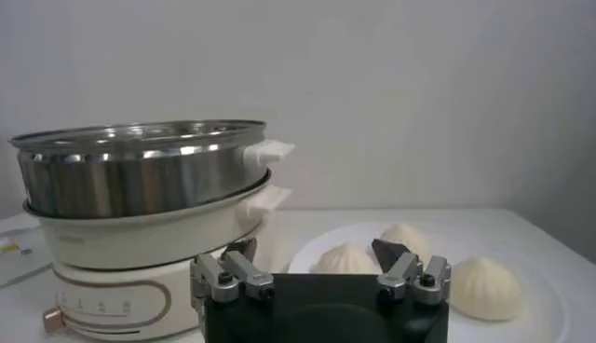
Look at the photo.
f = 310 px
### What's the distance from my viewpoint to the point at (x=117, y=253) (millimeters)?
Approx. 290 millimeters.

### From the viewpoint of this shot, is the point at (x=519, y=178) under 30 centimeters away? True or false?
False.

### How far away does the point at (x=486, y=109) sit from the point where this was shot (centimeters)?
Approx. 61 centimeters.

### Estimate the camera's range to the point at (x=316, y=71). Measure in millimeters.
Approx. 622 millimeters.

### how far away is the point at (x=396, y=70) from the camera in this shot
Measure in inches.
Approx. 24 inches.

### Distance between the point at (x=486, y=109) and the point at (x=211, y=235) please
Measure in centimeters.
Approx. 58 centimeters.

